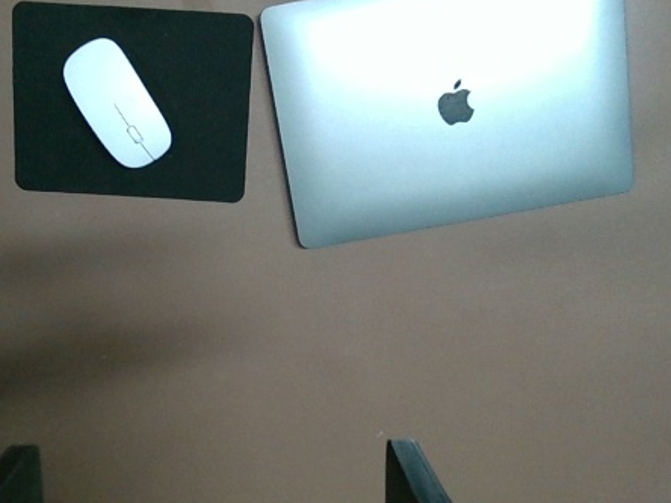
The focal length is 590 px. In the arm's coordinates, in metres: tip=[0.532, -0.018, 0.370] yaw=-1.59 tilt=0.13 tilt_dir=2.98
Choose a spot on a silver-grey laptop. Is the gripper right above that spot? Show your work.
Silver-grey laptop: at (463, 95)
Going straight down, the gripper lands at: (250, 212)
Offset right in the image: about 0.186 m
Offset up in the image: about 0.100 m
Image right, in the arm's axes = (cos(yaw), sin(yaw)) = (cos(-1.59), sin(-1.59)) = (-0.019, -1.000)
Image up, in the arm's axes = (-sin(yaw), cos(yaw)) = (1.000, -0.019)
Move = offset right * image right + offset up * image up = 0.186 * (-0.019, -1.000) + 0.100 * (1.000, -0.019) = (0.096, -0.188) m
New position = tip + move = (0.532, -0.018) + (0.096, -0.188) = (0.628, -0.206) m
Distance to move = sqrt(0.096^2 + (-0.188)^2) = 0.211 m
Lined up (within 0.02 m)? 0.211 >= 0.02, so no
